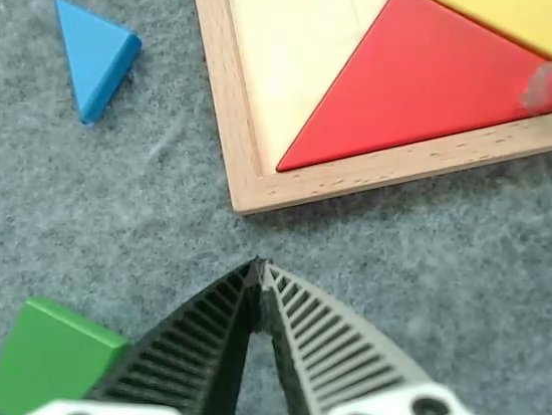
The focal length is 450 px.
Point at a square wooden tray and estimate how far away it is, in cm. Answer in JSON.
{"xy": [257, 191], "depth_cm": 13.5}
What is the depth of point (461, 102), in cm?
12.9
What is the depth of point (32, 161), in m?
0.157
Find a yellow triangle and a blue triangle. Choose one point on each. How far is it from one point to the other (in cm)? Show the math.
Yellow triangle: at (526, 2), depth: about 13.0 cm
Blue triangle: at (102, 49), depth: about 14.9 cm
Difference across the image: about 12.9 cm
Depth difference = 14.9 - 13.0 = 1.9 cm
Distance = sqrt(difference across the image^2 + depth difference^2) = sqrt(12.9^2 + 1.9^2) = 13.0 cm
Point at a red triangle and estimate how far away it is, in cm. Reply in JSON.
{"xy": [429, 74], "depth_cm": 13.1}
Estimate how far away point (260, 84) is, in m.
0.145
